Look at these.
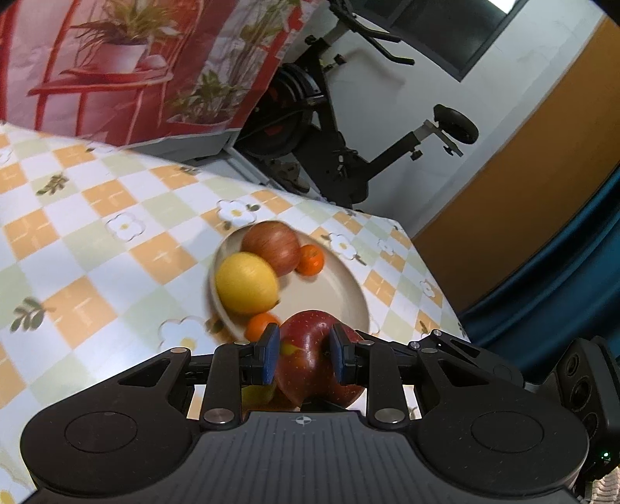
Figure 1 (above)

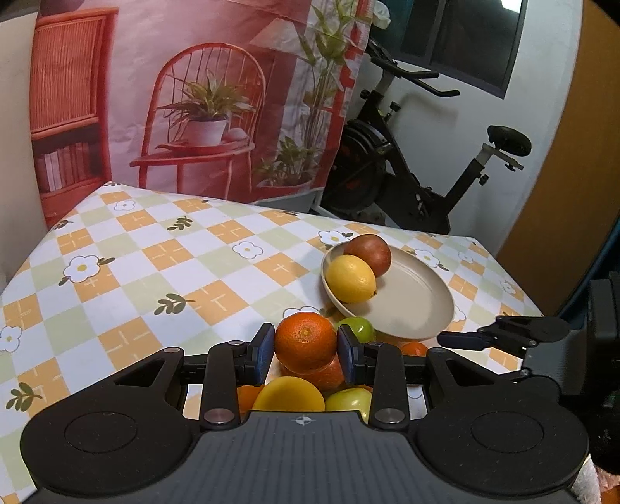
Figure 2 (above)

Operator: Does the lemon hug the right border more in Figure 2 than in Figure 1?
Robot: yes
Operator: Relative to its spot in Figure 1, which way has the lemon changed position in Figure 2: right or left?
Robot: right
